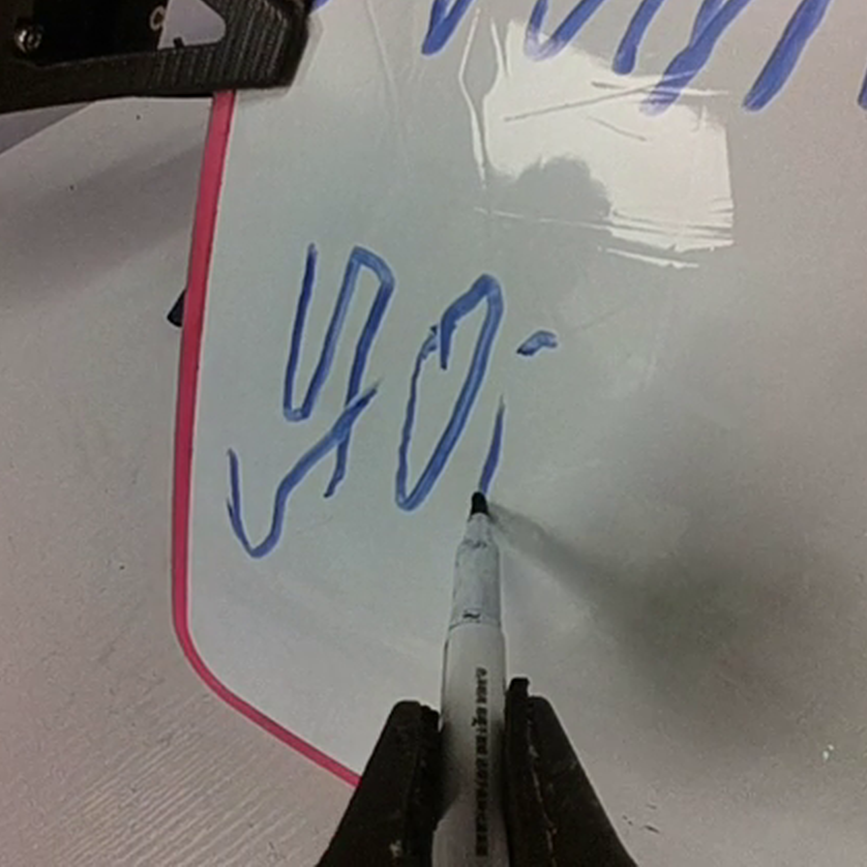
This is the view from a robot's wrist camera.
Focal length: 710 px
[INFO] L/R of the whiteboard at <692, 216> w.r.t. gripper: Right.
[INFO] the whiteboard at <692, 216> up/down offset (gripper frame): 61 millimeters up.
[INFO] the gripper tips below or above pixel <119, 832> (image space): Above.
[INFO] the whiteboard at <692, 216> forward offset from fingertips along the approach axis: 48 millimeters.
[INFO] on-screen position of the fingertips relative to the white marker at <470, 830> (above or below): Above.
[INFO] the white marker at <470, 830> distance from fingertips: 22 millimeters.
